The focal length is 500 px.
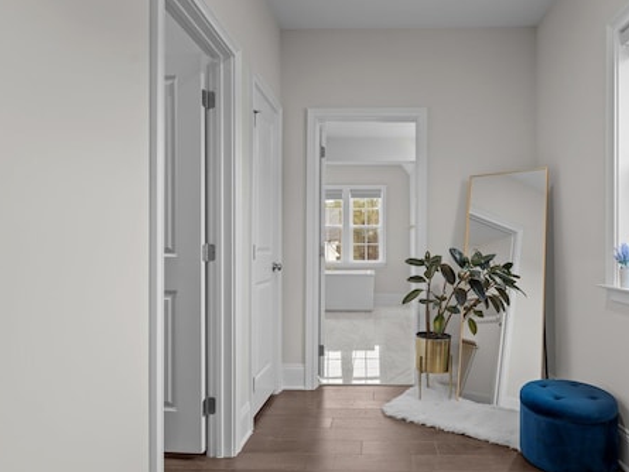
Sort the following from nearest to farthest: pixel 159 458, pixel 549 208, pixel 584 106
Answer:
pixel 159 458 → pixel 584 106 → pixel 549 208

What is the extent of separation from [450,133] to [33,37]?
310 cm

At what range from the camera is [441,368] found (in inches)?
132

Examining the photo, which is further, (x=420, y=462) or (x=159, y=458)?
(x=420, y=462)

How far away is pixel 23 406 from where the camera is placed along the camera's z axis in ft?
3.67

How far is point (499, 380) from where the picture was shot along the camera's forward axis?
326cm

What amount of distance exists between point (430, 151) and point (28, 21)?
9.95 feet

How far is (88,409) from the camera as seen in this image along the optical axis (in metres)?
1.35

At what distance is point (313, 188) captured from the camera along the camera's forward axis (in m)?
3.84

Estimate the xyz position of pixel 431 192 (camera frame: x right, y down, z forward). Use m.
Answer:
(0.90, -0.33, 3.75)

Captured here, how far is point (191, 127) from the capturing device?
2540 millimetres

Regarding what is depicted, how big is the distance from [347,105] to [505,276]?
1.74 metres

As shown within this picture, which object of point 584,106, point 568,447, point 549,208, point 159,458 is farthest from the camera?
point 549,208

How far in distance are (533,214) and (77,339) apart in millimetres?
2939

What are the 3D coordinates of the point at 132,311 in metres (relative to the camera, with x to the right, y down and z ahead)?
(-0.55, 0.23, 1.59)

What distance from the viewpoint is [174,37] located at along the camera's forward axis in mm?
2463

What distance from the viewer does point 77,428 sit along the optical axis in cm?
131

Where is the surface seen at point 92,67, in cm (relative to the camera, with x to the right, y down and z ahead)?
(-57, -43, 136)

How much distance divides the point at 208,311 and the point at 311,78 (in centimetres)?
211

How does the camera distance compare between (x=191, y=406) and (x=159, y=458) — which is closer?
(x=159, y=458)

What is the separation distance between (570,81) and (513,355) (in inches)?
71.1

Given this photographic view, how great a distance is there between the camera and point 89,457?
136 cm
